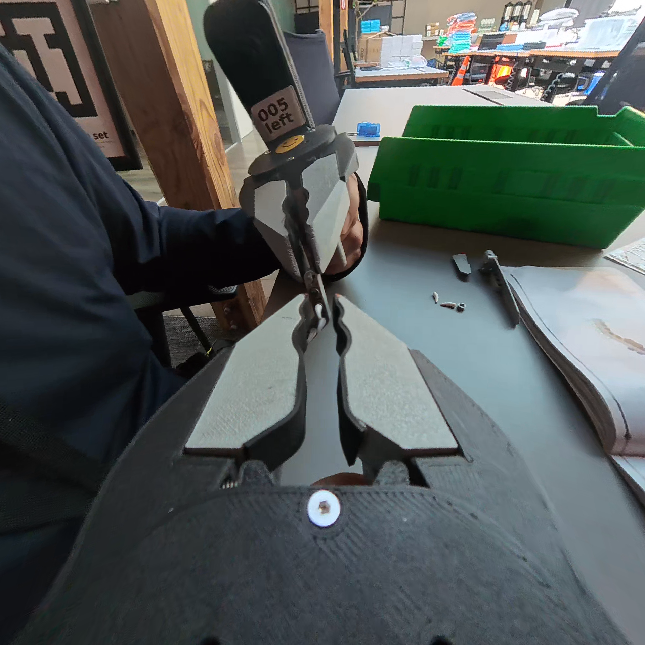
distance camera to the booklet at (575, 331): 21.8 centimeters
the green bin at (506, 188) camera distance: 30.1 centimeters
distance camera to the surface at (74, 377): 19.5 centimeters
depth to the surface at (384, 319): 25.0 centimeters
the surface at (191, 214) z distance from camera: 34.4 centimeters
distance camera to the surface at (406, 306): 26.2 centimeters
